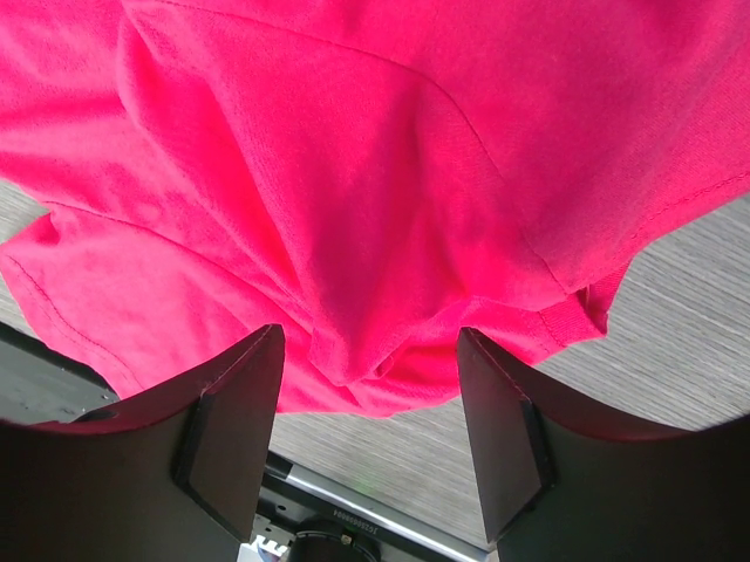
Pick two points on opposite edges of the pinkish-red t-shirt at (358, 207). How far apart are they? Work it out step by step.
Physical size ≈ 27.4 cm
Opposite edges: (48, 207), (715, 207)
Size in pixels = 715 − 48 = 667 px
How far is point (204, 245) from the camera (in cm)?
21.2
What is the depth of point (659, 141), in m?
0.125
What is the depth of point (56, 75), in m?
0.183
